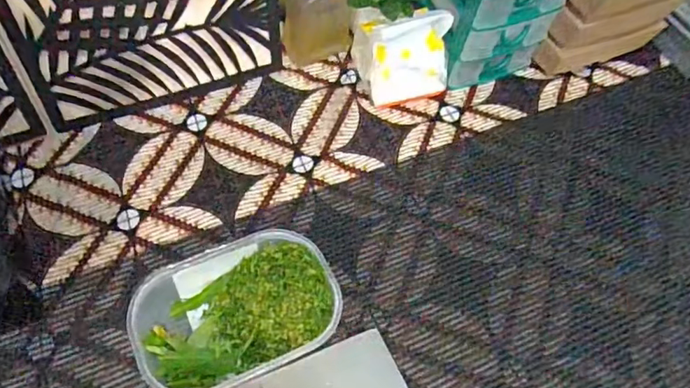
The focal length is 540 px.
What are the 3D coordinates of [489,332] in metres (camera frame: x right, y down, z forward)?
(0.148, 0.144, 0.561)

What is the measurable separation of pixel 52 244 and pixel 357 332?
342 millimetres

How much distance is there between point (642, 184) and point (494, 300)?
27.1 cm

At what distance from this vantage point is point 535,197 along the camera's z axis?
66.2 centimetres

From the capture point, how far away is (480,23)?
0.659m

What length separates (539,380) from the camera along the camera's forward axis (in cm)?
53.9

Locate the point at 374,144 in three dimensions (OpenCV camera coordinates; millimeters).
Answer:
(36, -62, 687)

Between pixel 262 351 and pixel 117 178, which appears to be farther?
pixel 117 178

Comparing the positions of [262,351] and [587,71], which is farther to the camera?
[587,71]

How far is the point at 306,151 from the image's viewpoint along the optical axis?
665 millimetres

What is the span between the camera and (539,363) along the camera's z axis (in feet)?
1.803

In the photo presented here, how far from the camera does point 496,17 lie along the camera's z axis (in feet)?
2.177

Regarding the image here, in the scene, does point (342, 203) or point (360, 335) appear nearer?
point (360, 335)

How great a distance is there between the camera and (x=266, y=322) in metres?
0.505

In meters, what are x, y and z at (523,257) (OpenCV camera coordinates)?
(0.200, 0.072, 0.618)

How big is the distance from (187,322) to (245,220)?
133 millimetres

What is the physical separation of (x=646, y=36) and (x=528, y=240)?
39.2 centimetres

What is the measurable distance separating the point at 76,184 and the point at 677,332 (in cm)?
68.6

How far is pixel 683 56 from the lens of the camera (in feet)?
2.721

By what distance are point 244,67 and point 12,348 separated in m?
0.426

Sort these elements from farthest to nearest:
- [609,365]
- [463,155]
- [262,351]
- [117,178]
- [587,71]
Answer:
[587,71]
[463,155]
[117,178]
[609,365]
[262,351]

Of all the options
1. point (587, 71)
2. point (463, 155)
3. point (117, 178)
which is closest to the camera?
point (117, 178)

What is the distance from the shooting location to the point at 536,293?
595 mm
